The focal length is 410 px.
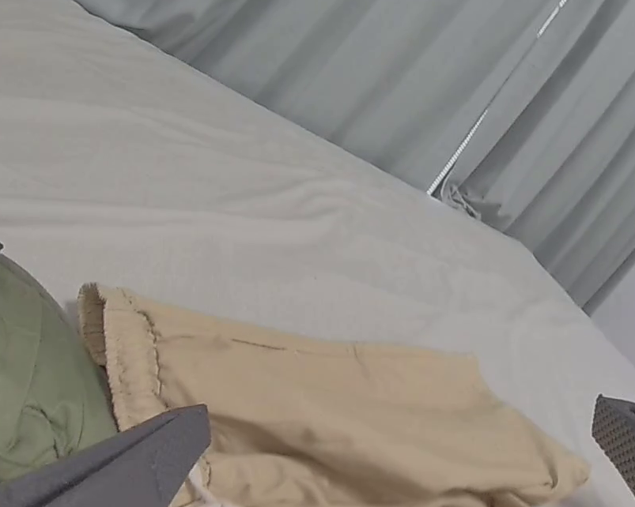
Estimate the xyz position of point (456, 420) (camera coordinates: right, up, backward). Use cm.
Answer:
(13.4, -17.2, -38.6)

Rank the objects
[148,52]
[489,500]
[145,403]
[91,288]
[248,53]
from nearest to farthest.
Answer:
[145,403] < [91,288] < [489,500] < [148,52] < [248,53]

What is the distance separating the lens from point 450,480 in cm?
25.2

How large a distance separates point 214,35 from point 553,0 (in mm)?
1021

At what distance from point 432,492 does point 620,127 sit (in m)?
1.679

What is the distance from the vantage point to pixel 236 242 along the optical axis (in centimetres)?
47.1

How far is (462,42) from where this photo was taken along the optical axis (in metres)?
1.048

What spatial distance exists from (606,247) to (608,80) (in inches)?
35.76

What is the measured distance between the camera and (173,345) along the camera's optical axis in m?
0.236

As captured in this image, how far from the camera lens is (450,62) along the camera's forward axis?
1.087 metres

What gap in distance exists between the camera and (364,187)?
96.7 cm

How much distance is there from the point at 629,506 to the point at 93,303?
64.9cm

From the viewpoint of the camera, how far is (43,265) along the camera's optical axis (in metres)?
0.291

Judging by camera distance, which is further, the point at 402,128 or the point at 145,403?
the point at 402,128

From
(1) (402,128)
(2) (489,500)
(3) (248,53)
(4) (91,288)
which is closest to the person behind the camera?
(4) (91,288)

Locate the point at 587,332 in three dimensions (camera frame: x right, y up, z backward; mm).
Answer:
(780, -255, -1039)

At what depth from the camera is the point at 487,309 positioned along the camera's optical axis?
0.739 m

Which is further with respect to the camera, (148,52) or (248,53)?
(248,53)

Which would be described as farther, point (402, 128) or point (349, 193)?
point (402, 128)

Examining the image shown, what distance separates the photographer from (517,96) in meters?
1.182

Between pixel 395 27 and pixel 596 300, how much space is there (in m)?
1.826

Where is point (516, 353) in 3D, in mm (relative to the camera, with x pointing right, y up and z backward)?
(336, -180, -648)

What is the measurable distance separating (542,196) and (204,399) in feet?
5.392
